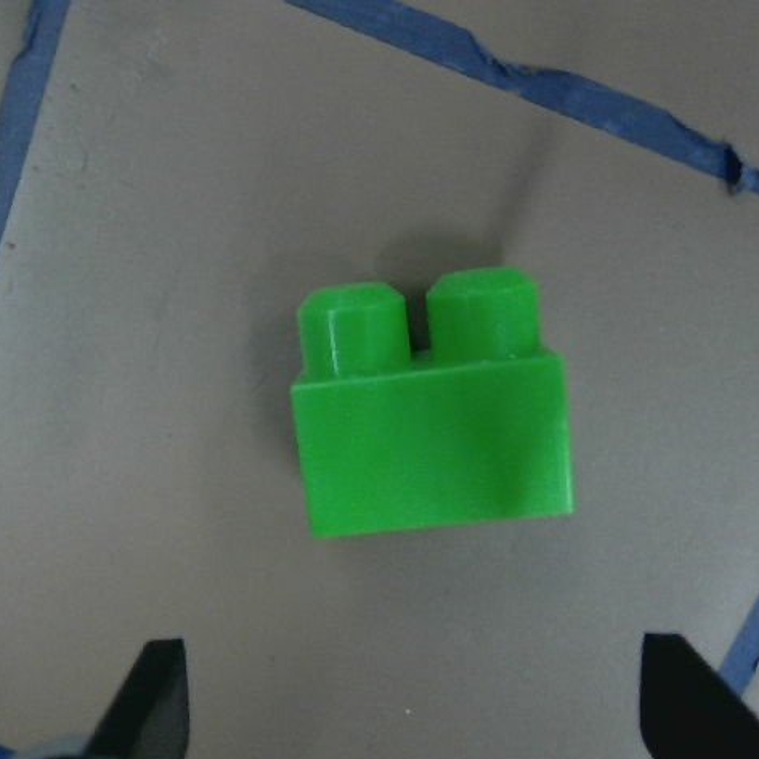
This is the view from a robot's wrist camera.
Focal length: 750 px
1. How distant is the green two-stud plastic brick at [445, 434] from the gripper fingertips in mm? No need to be exact.
49 millimeters
